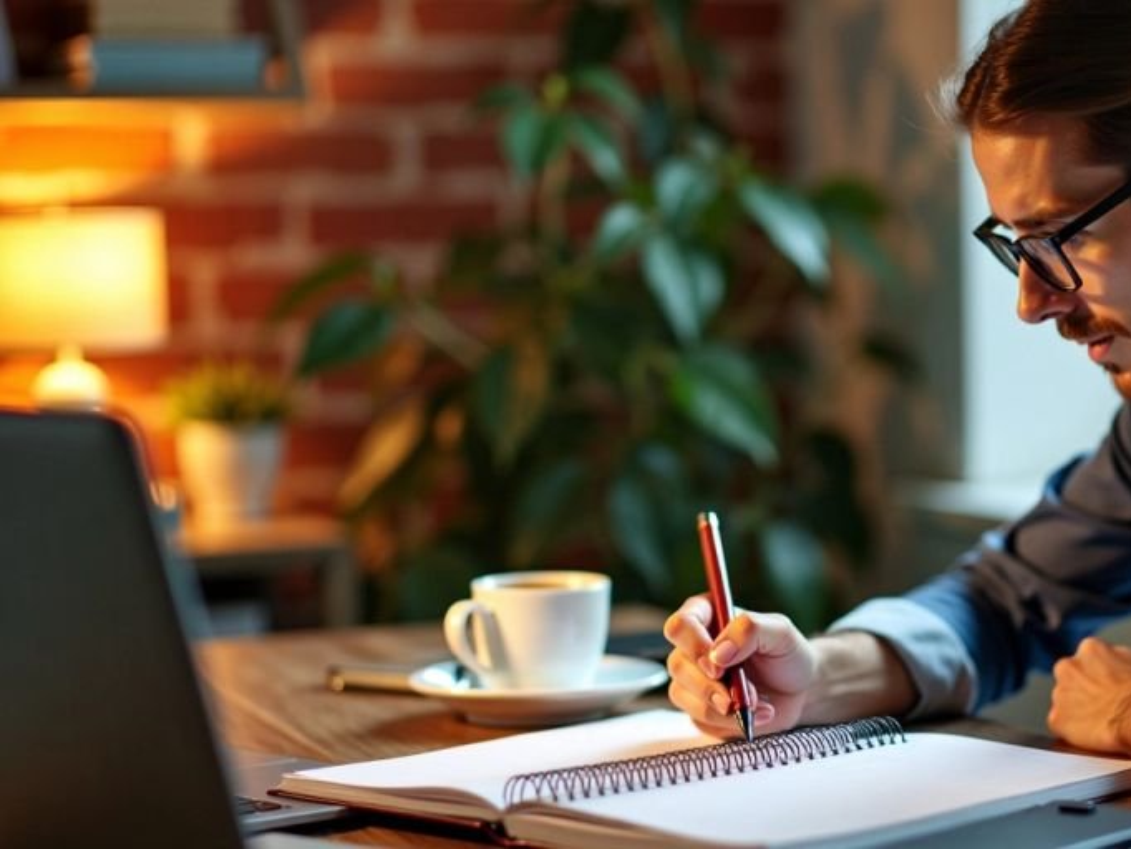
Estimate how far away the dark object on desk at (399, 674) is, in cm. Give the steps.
Opposite edges: (325, 682), (469, 675)
Physical span ≈ 11.3 cm
Span in the image = √((469 − 325)² + (682 − 675)²) = 144 px
Focal length ≈ 2080 px
Distance = focal length × physical span / span in the image = 2080 × 11.3 / 144 = 163.2 cm
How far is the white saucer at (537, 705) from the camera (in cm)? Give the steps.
Opposite edges: (409, 687), (667, 678)
Physical span ≈ 18.4 cm
Span in the image = √((667 − 409)² + (687 − 678)²) = 258 px
Distance = focal length × physical span / span in the image = 2080 × 18.4 / 258 = 148.3 cm
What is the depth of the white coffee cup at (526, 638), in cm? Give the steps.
Opposite edges: (443, 631), (609, 631)
Physical span ≈ 12.0 cm
Span in the image = 609 − 443 = 166 px
Distance = focal length × physical span / span in the image = 2080 × 12.0 / 166 = 150.4 cm
